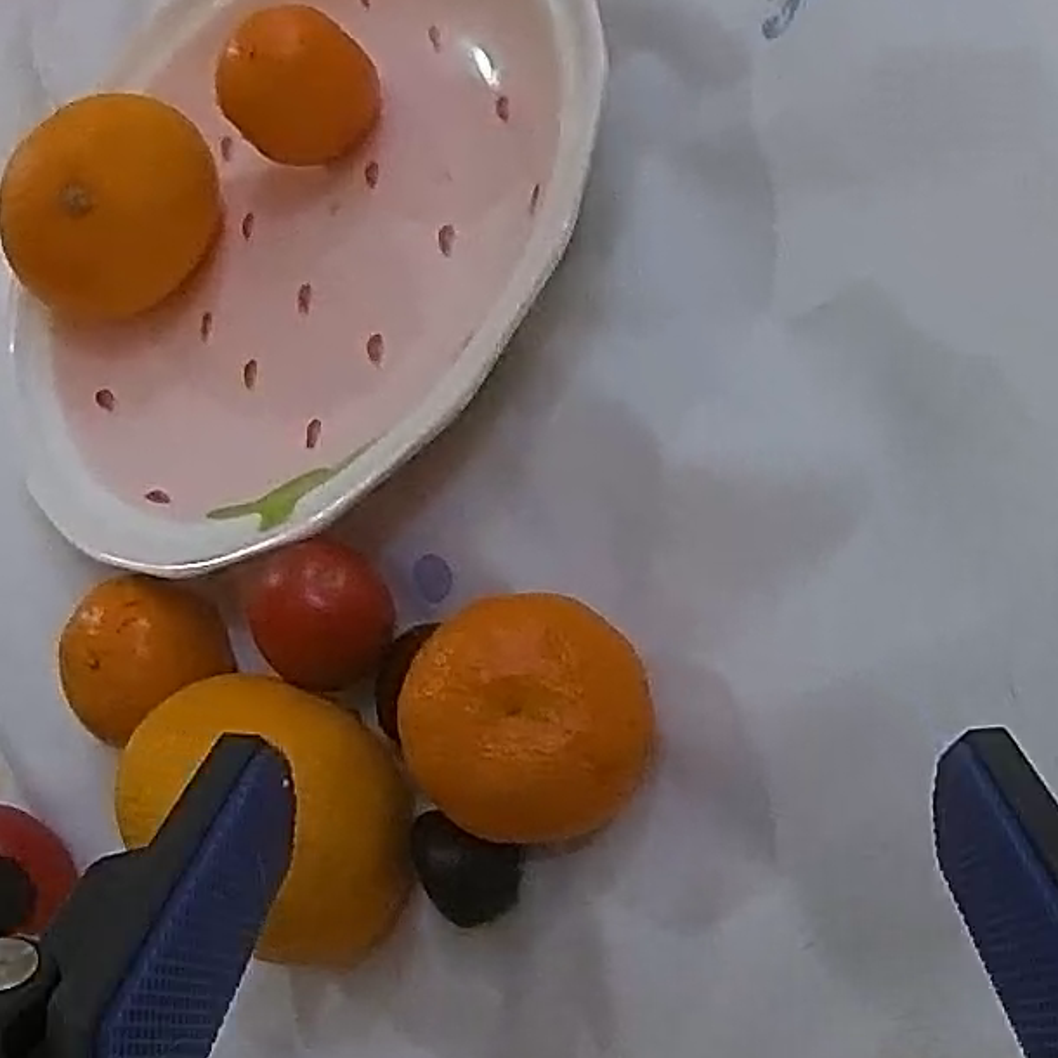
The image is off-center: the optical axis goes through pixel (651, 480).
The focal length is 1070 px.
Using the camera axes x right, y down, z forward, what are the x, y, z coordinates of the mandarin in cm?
(-1.5, 4.1, 17.6)
